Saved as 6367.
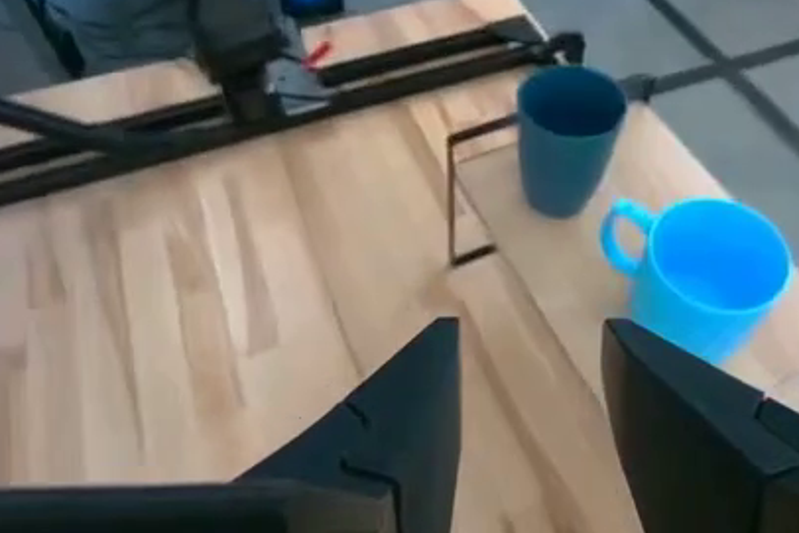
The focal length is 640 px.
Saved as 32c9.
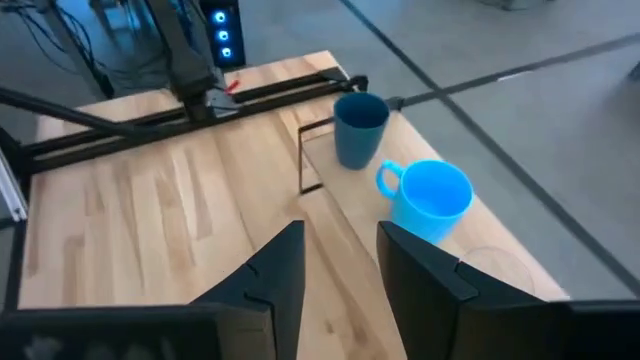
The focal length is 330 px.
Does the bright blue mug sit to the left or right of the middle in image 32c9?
Right.
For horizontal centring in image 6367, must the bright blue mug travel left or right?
Left.
